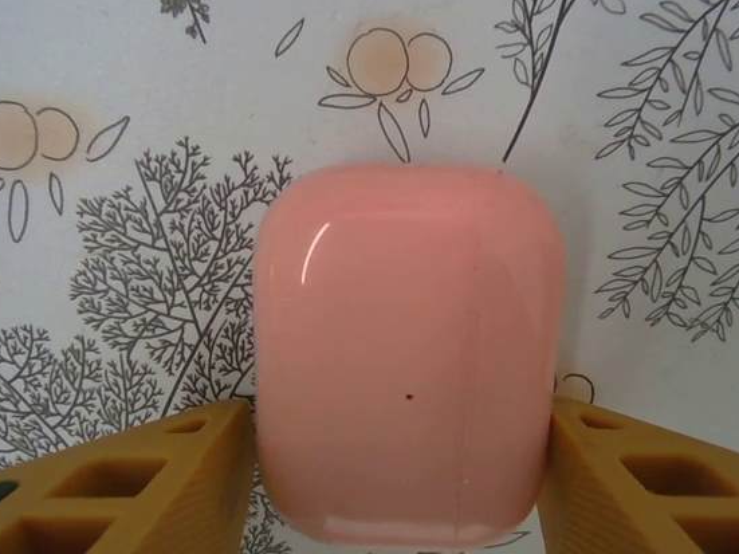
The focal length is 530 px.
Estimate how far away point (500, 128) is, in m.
0.09
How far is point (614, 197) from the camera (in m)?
0.09
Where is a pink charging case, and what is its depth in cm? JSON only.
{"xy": [409, 279], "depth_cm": 7.0}
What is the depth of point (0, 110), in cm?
8.2
